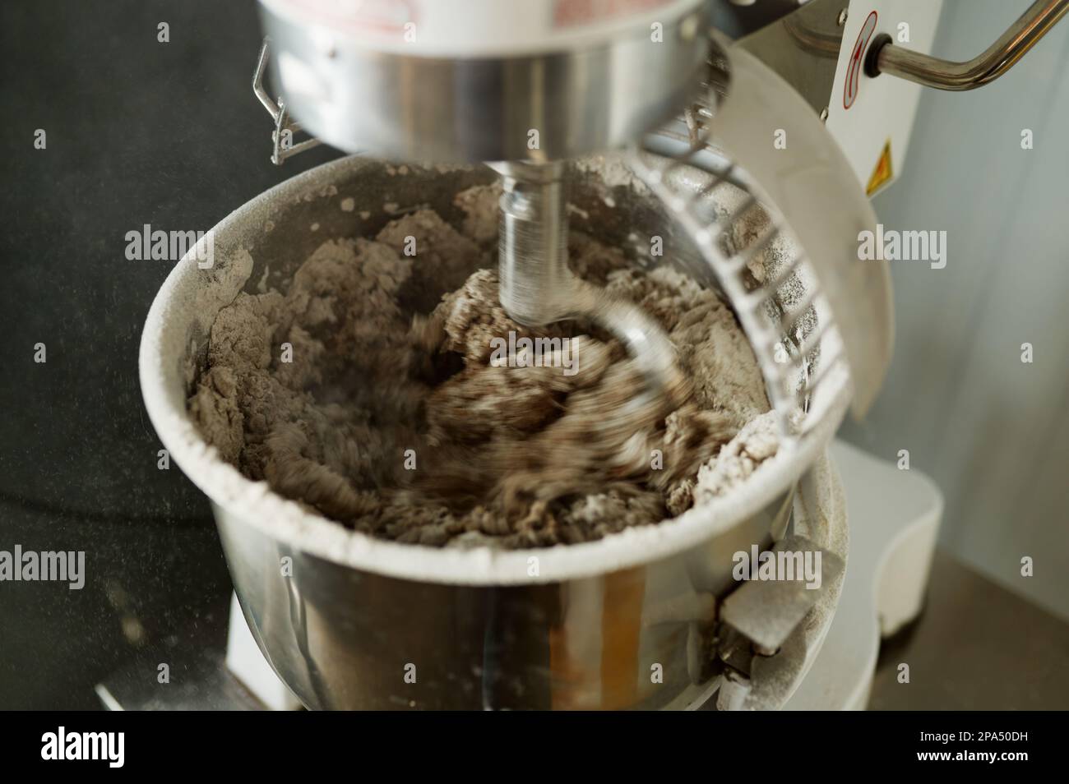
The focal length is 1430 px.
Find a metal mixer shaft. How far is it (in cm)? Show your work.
Pixel: (558, 285)
Edges: (494, 166), (667, 401)
Span in the image = √((667 - 494)² + (401 - 166)²) = 292 px
Actual span ≈ 15.8 cm
Distance = focal length × actual span / span in the image = 1430 × 15.8 / 292 = 77.4 cm
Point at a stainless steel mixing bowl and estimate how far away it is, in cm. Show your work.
Pixel: (423, 591)
Edges: (172, 275), (680, 703)
Span in the image = √((680 - 172)² + (703 - 275)²) = 664 px
Actual span ≈ 32.2 cm
Distance = focal length × actual span / span in the image = 1430 × 32.2 / 664 = 69.3 cm
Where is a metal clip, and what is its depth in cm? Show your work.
Pixel: (278, 117)
Edges: (260, 47), (292, 155)
Span in the image = √((292 - 260)² + (155 - 47)²) = 113 px
Actual span ≈ 5.8 cm
Distance = focal length × actual span / span in the image = 1430 × 5.8 / 113 = 73.4 cm
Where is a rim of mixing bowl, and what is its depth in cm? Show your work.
Pixel: (363, 546)
Edges: (138, 359), (726, 530)
Span in the image = √((726 - 138)² + (530 - 359)²) = 612 px
Actual span ≈ 28.3 cm
Distance = focal length × actual span / span in the image = 1430 × 28.3 / 612 = 66.1 cm
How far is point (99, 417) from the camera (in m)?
0.837
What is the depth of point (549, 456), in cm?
79.1
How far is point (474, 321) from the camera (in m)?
0.838
